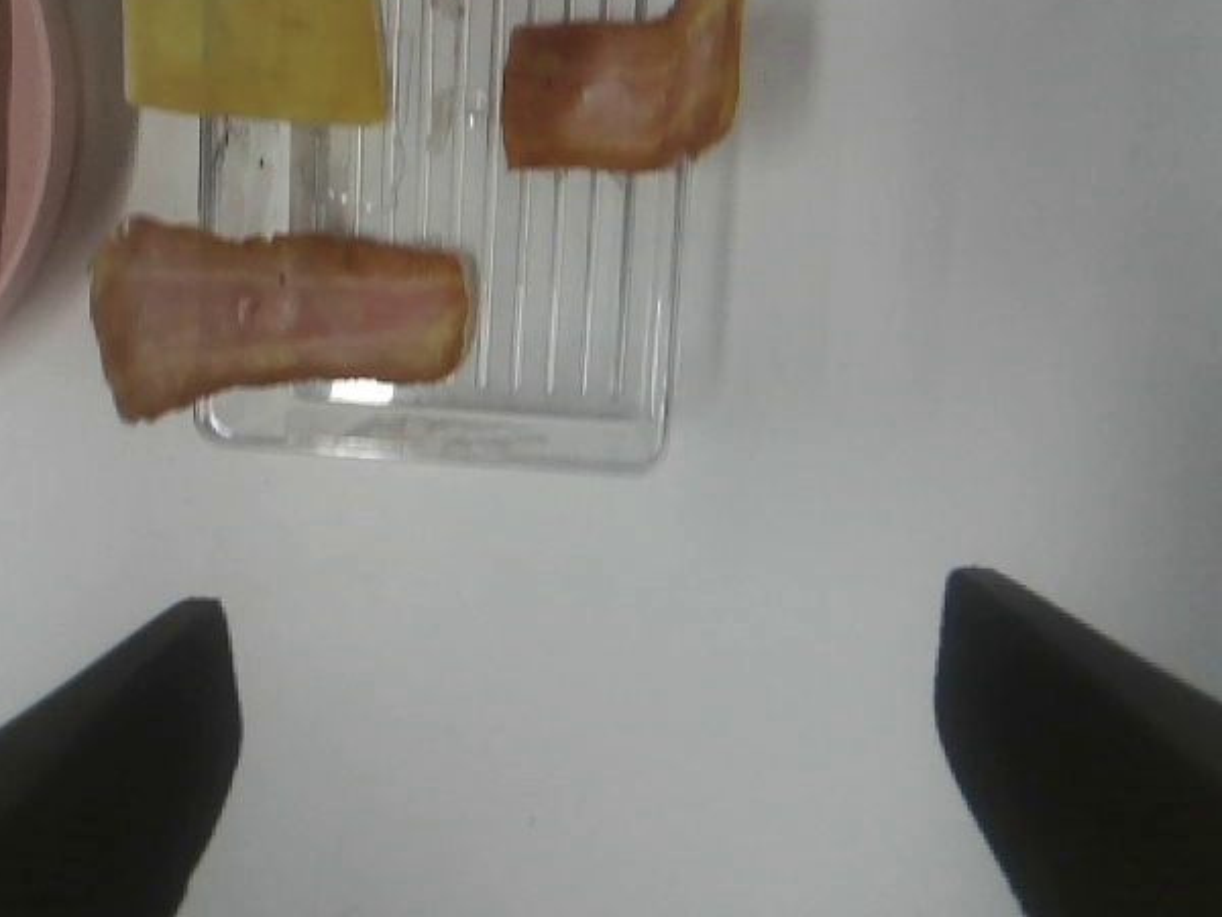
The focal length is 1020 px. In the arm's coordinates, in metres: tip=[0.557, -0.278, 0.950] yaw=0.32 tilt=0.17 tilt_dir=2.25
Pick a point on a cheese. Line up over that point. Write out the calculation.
Cheese: at (259, 29)
Spot straight below the gripper: (595, 355)
Error right in the image ≈ -0.092 m
Error up in the image ≈ 0.094 m
Image right, in the arm's axes = (cos(yaw), sin(yaw)) = (cos(0.32), sin(0.32)) = (0.949, 0.315)
Image up, in the arm's axes = (-sin(yaw), cos(yaw)) = (-0.315, 0.949)
Move = error right × image right + error up × image up = -0.092 × (0.949, 0.315) + 0.094 × (-0.315, 0.949) = (-0.117, 0.060) m
New position = tip + move = (0.557, -0.278) + (-0.117, 0.060) = (0.440, -0.218) m
Distance to move = √((-0.117)² + 0.060²) = 0.131 m
Already lined up (within 0.02 m)? 0.131 ≥ 0.02, so no
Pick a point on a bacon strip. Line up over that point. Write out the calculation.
Bacon strip: at (200, 314)
Spot straight below the gripper: (595, 355)
Error right in the image ≈ -0.102 m
Error up in the image ≈ 0.019 m
Image right, in the arm's axes = (cos(yaw), sin(yaw)) = (cos(0.32), sin(0.32)) = (0.949, 0.315)
Image up, in the arm's axes = (-sin(yaw), cos(yaw)) = (-0.315, 0.949)
Move = error right × image right + error up × image up = -0.102 × (0.949, 0.315) + 0.019 × (-0.315, 0.949) = (-0.103, -0.014) m
New position = tip + move = (0.557, -0.278) + (-0.103, -0.014) = (0.454, -0.292) m
Distance to move = √((-0.103)² + (-0.014)²) = 0.104 m
Already lined up (within 0.02 m)? 0.104 ≥ 0.02, so no
